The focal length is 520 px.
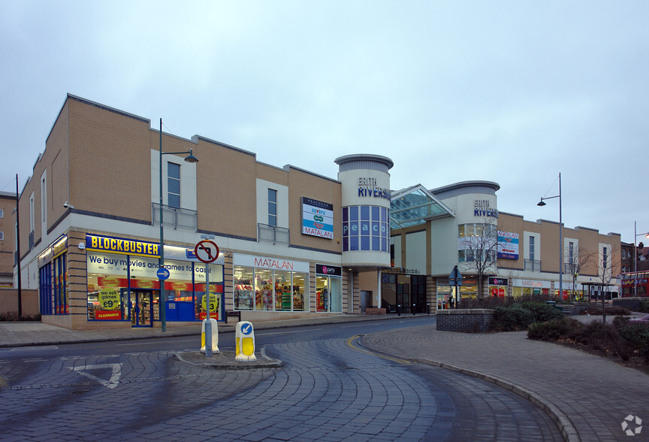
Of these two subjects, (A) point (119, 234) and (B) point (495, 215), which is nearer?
(A) point (119, 234)

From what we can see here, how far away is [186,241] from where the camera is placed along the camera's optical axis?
29.0 meters

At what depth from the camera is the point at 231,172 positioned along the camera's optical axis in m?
32.3

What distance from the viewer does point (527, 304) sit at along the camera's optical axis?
70.7ft

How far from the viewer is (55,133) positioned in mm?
27359

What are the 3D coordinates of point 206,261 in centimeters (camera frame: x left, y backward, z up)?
(279, -1234, -95)

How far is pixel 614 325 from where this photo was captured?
14.2 metres

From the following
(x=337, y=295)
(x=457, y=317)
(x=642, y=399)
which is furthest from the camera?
(x=337, y=295)

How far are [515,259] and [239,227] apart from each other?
3569 centimetres

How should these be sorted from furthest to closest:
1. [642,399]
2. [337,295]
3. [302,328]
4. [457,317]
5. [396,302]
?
[396,302] → [337,295] → [302,328] → [457,317] → [642,399]

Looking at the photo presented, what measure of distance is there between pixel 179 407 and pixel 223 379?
2356 millimetres

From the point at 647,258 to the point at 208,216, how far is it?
7114 cm

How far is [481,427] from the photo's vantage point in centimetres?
625

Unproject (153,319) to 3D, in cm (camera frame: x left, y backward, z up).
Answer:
(889, -2709, -510)

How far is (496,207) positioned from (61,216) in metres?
40.9

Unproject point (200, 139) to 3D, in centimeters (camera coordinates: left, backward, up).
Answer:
(731, -3059, 479)

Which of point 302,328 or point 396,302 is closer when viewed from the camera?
point 302,328

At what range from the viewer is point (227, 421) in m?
6.34

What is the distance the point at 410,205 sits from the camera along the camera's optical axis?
2026 inches

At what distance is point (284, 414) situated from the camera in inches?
265

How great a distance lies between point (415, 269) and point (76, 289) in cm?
3819

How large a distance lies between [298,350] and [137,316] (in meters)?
14.1
